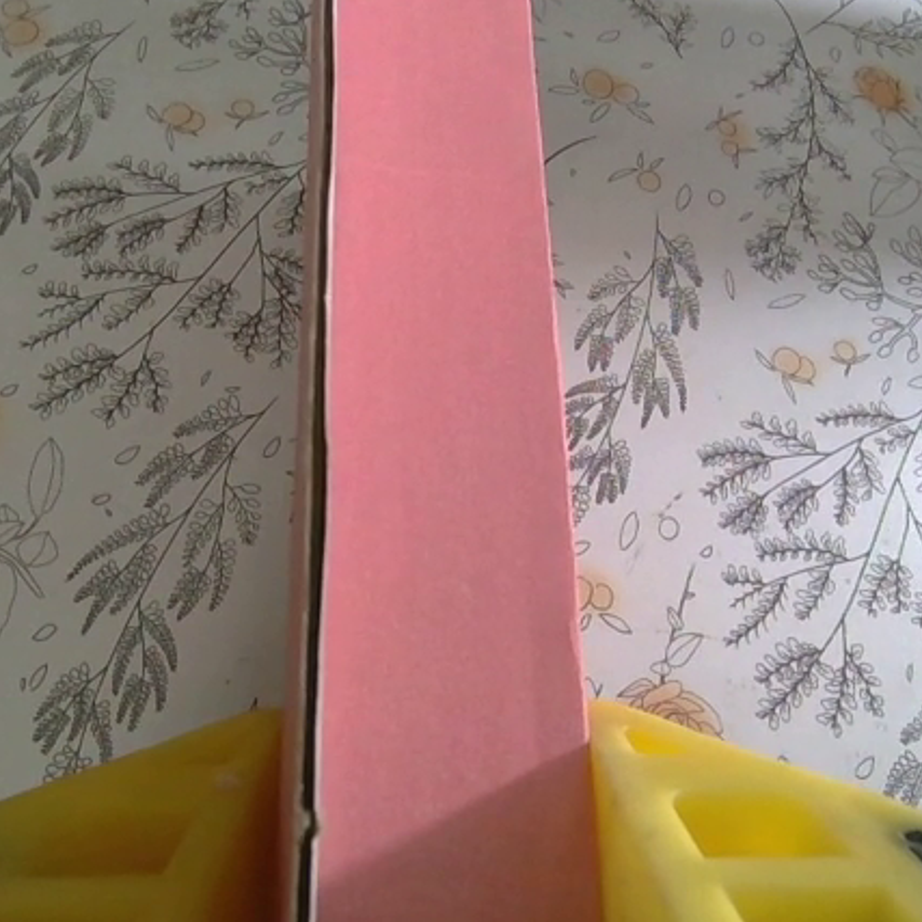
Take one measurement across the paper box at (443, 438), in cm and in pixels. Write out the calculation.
Real size ≈ 2.6 cm
Opposite edges: (305, 438), (562, 438)
Size in the image = 562 - 305 = 257 px
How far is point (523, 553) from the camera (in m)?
0.082
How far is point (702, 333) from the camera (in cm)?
25.3
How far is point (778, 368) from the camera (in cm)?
25.1
